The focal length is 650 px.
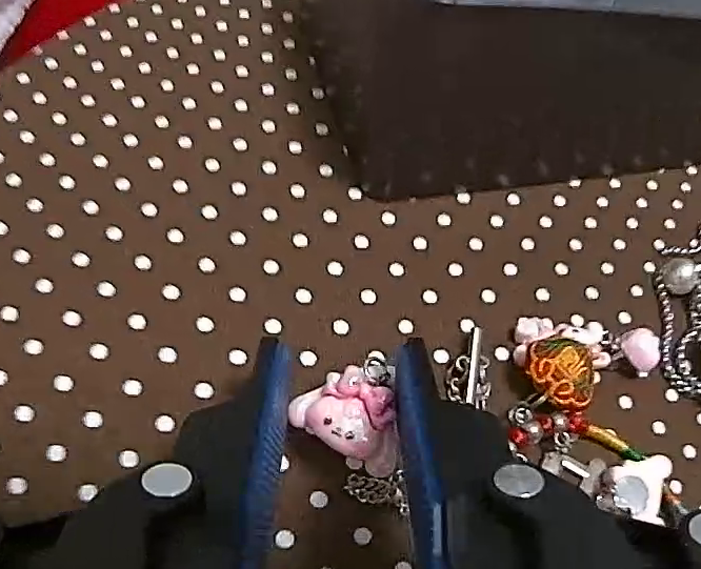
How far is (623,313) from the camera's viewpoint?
0.18 meters

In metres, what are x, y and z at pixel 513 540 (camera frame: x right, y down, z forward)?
(0.020, 0.032, 0.074)

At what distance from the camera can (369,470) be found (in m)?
0.13

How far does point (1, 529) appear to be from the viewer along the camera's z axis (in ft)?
0.24

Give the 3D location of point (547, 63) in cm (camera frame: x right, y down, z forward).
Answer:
(5.0, -5.4, 15.0)

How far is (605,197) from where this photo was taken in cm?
20.1

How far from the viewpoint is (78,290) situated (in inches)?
5.93

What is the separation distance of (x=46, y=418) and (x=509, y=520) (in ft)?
0.34

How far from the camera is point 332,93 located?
0.20 metres

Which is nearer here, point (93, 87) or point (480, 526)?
point (480, 526)

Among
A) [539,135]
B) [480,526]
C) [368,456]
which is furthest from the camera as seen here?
[539,135]

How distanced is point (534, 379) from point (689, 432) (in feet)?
0.17

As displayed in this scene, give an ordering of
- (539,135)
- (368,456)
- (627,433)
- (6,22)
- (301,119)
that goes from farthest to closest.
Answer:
(6,22), (301,119), (539,135), (627,433), (368,456)

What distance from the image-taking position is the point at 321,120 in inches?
7.77

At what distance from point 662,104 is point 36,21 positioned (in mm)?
1092

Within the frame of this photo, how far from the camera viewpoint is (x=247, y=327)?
0.15 metres

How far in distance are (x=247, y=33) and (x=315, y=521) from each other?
6.50 inches

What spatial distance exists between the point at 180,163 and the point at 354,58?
58 millimetres

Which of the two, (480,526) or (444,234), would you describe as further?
(444,234)

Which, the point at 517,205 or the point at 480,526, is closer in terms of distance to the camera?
the point at 480,526

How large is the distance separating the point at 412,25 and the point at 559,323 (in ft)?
0.29

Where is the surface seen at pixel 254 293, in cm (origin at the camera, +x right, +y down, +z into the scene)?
(-2.4, 0.3, 16.0)

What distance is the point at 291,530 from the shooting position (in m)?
0.13
